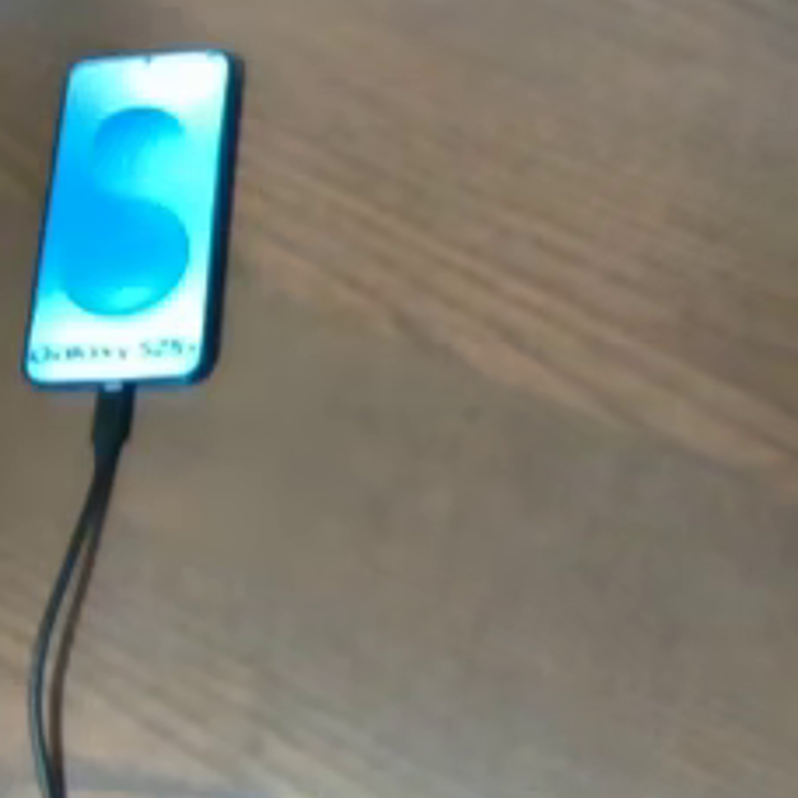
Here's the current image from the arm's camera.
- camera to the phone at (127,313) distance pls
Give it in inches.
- 18 inches
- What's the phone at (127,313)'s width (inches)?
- 3 inches
